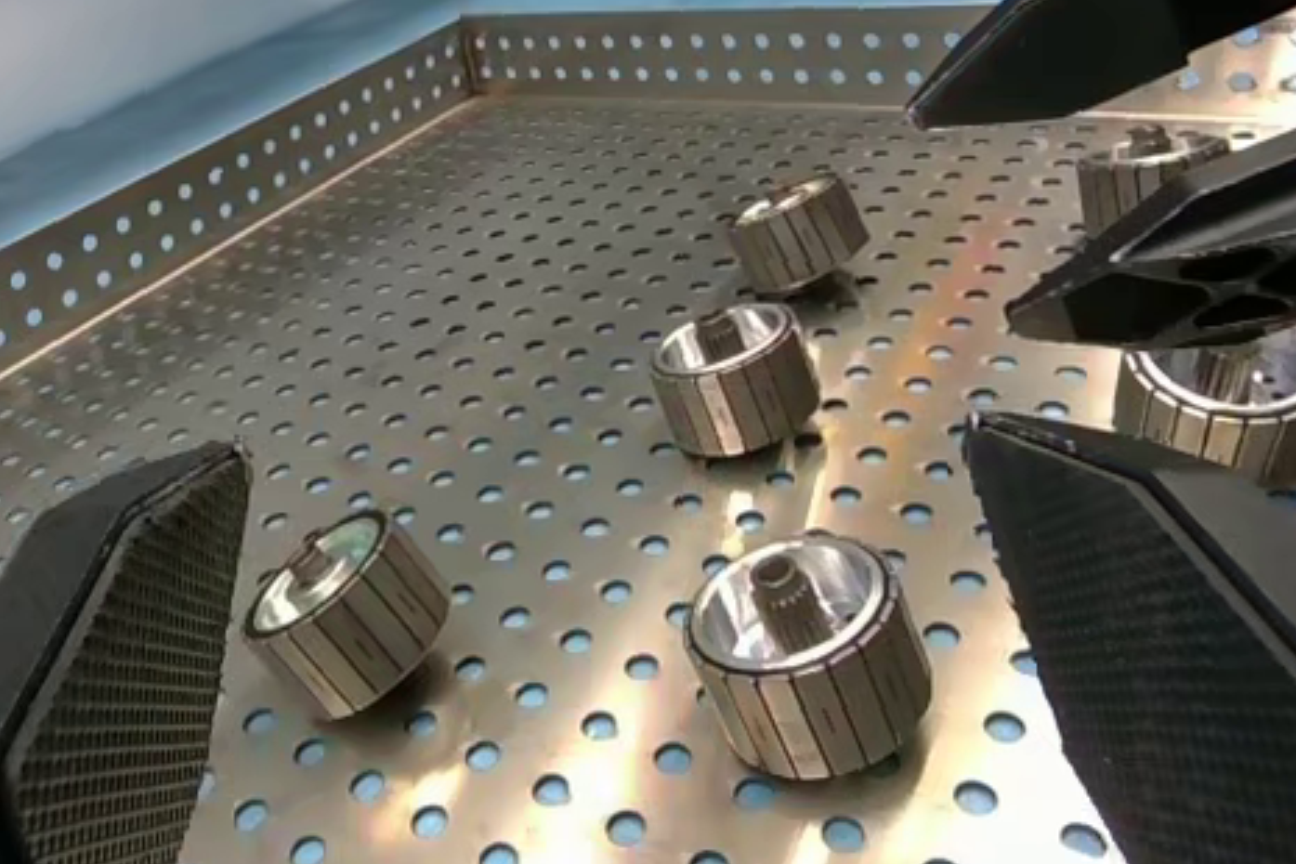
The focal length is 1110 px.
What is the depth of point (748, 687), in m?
0.177
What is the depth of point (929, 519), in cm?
24.1
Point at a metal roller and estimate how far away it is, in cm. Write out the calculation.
Pixel: (801, 639)
Endpoints: (761, 551), (862, 768)
Size in pixels = sqrt((862 - 761)**2 + (768 - 551)**2) = 239 px
Real size ~ 3.8 cm
Depth = focal length * real size / size in pixels = 1110 * 3.8 / 239 = 17.6 cm
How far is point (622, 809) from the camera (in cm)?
19.7
